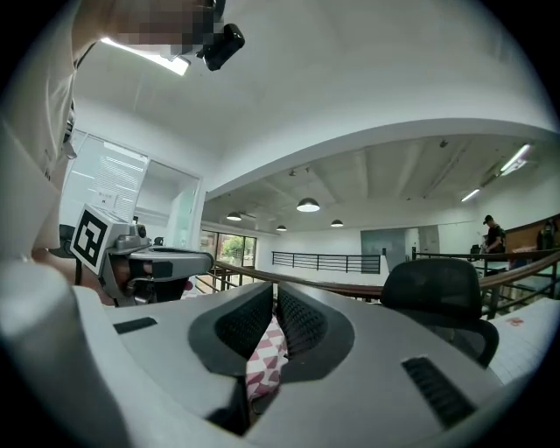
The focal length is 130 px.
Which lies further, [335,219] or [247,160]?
[335,219]

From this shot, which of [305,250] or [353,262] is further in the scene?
[305,250]

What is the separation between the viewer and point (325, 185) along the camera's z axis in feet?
14.816

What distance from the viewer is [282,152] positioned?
4.263ft

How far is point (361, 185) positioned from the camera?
4.234 metres

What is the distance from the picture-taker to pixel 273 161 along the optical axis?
53.47 inches

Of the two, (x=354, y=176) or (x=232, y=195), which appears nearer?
(x=354, y=176)

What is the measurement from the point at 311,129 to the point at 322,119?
0.151 meters

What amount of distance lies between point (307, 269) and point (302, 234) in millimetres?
1841

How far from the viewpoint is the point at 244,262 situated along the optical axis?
6.758m

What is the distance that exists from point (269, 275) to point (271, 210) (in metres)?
5.585

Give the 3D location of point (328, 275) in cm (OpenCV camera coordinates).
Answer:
(247.3, 268.5, 593.1)

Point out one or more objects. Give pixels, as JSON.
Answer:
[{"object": "thin slit", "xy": [274, 306]}]

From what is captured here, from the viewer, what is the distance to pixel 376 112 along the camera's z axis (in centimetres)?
76.9

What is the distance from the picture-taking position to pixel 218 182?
2.060m

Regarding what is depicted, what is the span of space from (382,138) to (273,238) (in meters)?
7.434

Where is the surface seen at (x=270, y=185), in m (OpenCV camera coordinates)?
(-0.231, -1.171, 4.495)

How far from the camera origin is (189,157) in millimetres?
1922
